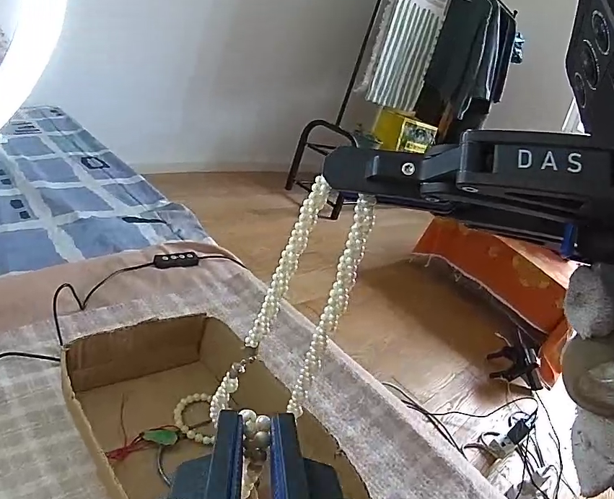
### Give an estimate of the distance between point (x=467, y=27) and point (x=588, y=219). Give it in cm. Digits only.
231.7

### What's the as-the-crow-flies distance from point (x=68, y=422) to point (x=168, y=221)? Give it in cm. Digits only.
48.0

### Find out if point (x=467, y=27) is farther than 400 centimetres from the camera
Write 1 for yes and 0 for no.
0

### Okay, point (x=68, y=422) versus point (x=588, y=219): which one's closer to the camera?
point (x=588, y=219)

